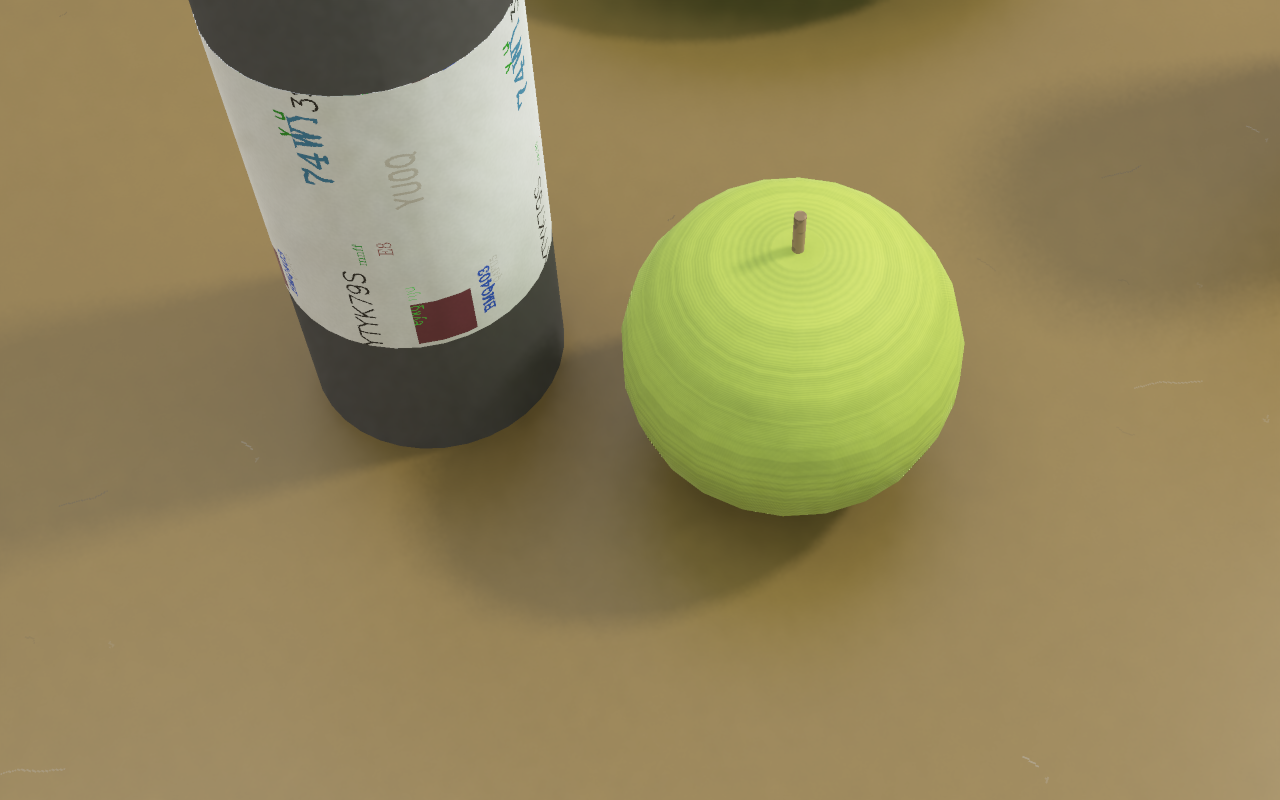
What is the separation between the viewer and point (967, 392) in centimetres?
38.6

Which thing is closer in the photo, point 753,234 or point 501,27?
point 501,27

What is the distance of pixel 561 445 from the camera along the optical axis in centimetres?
38.2

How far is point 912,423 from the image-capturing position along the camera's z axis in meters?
0.330

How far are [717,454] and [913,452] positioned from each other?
41 mm

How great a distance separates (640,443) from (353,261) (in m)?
0.087

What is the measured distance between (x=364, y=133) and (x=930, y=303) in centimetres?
11.6

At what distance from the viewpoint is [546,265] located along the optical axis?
36.2cm

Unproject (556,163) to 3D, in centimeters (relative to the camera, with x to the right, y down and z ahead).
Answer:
(-2.2, -6.1, 43.0)

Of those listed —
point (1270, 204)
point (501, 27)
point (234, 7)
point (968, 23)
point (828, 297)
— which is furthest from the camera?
point (968, 23)

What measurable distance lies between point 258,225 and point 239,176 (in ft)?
0.059

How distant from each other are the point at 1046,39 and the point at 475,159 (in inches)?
8.00

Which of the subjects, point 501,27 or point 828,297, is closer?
point 501,27

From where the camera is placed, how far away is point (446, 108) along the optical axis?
29.7 centimetres

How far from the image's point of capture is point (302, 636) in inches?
14.05

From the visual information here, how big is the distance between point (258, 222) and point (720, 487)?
15.4 cm

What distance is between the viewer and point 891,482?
0.346 meters

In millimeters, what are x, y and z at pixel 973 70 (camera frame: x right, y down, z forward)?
(89, -88, 443)

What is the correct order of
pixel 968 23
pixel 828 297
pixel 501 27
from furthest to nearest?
pixel 968 23
pixel 828 297
pixel 501 27

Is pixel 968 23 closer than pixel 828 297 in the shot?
No

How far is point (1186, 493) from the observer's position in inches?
14.54

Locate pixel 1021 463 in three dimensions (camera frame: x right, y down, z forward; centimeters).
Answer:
(8.6, 1.4, 37.5)

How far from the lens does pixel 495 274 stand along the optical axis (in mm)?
341
